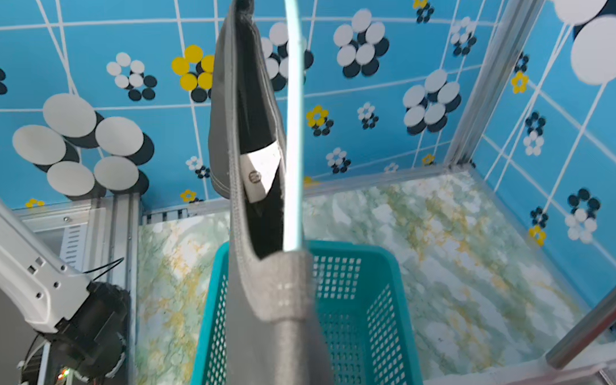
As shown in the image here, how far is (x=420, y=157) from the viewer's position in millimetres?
929

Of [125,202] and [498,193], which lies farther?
[498,193]

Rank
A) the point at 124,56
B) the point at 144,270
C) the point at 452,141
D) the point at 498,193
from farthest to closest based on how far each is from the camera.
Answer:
the point at 452,141 > the point at 498,193 > the point at 144,270 > the point at 124,56

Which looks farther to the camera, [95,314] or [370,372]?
[370,372]

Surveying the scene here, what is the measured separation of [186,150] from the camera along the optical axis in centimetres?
72.1

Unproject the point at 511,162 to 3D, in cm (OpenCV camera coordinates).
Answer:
(39.6, -5.3, 79.8)

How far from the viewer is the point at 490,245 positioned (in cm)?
74.2

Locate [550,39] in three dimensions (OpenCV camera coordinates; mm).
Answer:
(406, -240, 695)

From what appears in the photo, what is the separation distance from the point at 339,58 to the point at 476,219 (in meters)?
0.397

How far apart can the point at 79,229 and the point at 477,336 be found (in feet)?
2.324

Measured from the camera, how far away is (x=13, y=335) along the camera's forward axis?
51.5cm

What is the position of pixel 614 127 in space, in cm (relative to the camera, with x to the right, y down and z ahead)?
(45.4, -9.0, 61.9)

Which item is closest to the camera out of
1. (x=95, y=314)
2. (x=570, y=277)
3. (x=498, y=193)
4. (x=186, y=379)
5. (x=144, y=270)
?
(x=95, y=314)

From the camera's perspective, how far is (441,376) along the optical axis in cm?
56.0

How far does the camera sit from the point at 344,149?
844mm

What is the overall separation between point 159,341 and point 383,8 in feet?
2.019

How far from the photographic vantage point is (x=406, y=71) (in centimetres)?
76.1

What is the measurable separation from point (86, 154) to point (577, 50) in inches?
33.07

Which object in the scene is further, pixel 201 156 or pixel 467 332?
pixel 201 156

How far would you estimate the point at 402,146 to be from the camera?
2.921 feet

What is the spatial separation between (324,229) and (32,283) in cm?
47.7

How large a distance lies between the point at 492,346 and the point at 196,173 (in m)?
0.590

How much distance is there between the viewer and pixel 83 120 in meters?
0.620
